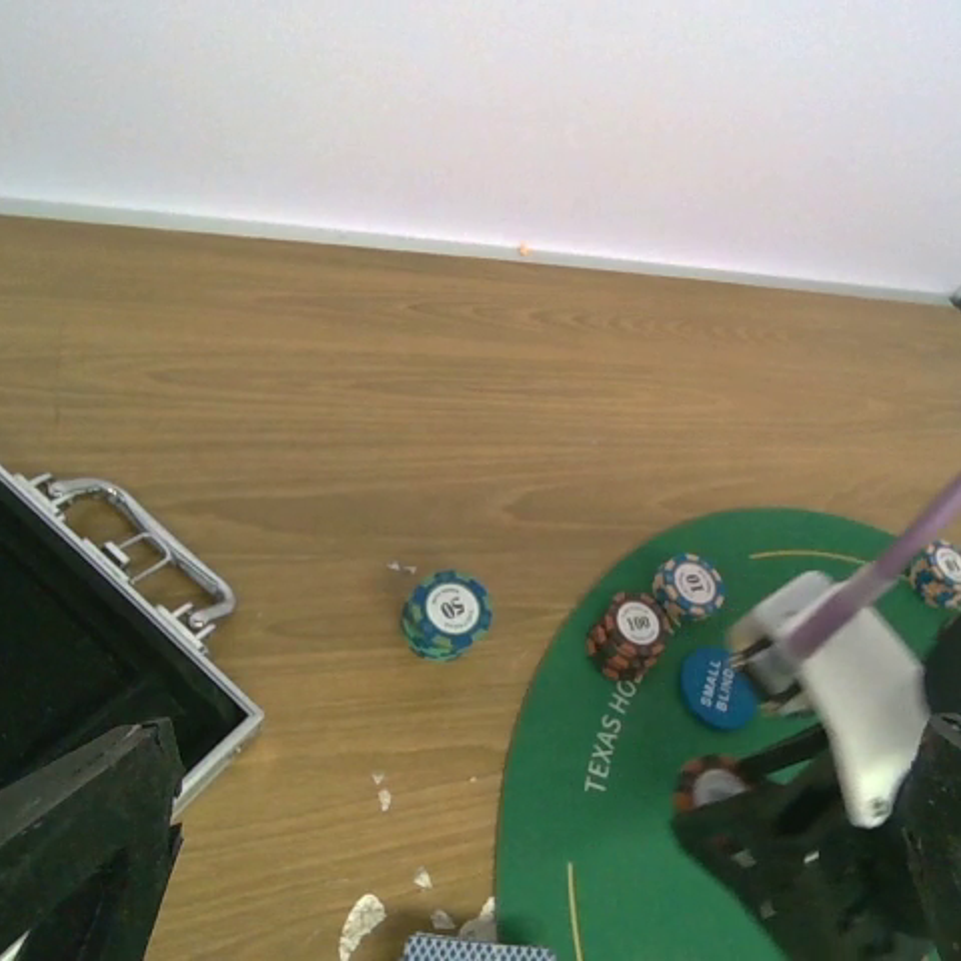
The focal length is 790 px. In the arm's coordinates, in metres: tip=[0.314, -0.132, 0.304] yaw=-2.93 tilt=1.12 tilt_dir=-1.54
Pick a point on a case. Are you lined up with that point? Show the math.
Case: at (37, 649)
Spot straight below the gripper: below the image
Gap right in the image ≈ -0.131 m
Gap up in the image ≈ 0.119 m
Image right, in the arm's axes = (cos(yaw), sin(yaw)) = (cos(-2.93), sin(-2.93)) = (-0.978, -0.210)
Image up, in the arm's axes = (-sin(yaw), cos(yaw)) = (0.210, -0.978)
Move = gap right * image right + gap up * image up = -0.131 * (-0.978, -0.210) + 0.119 * (0.210, -0.978) = (0.153, -0.089) m
Goal = tip + move = (0.314, -0.132) + (0.153, -0.089) = (0.467, -0.221) m
Distance to move = sqrt(0.153^2 + (-0.089)^2) = 0.177 m
Lined up (within 0.02 m)? 0.177 >= 0.02, so no
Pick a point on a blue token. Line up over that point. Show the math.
Blue token: at (721, 701)
Spot straight below the gripper: below the image
Gap right in the image ≈ 0.214 m
Gap up in the image ≈ 0.141 m
Image right, in the arm's axes = (cos(yaw), sin(yaw)) = (cos(-2.93), sin(-2.93)) = (-0.978, -0.210)
Image up, in the arm's axes = (-sin(yaw), cos(yaw)) = (0.210, -0.978)
Move = gap right * image right + gap up * image up = 0.214 * (-0.978, -0.210) + 0.141 * (0.210, -0.978) = (-0.180, -0.183) m
Goal = tip + move = (0.314, -0.132) + (-0.180, -0.183) = (0.134, -0.315) m
Distance to move = sqrt((-0.180)^2 + (-0.183)^2) = 0.257 m
Already lined up (within 0.02 m)? 0.257 >= 0.02, so no
